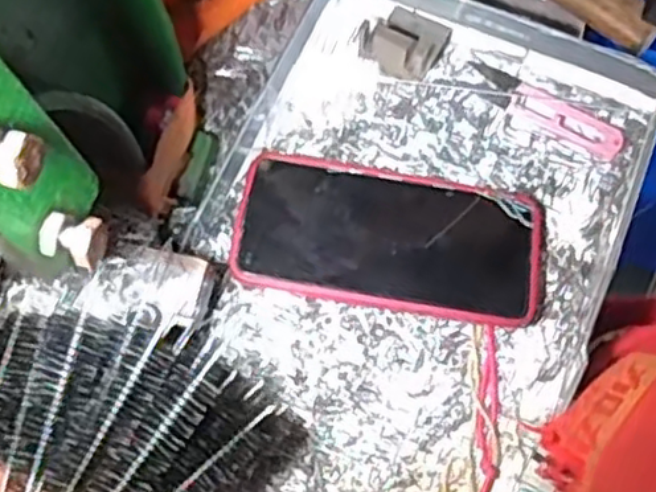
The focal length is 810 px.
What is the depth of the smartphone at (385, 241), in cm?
43.5
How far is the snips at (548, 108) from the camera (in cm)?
48.3
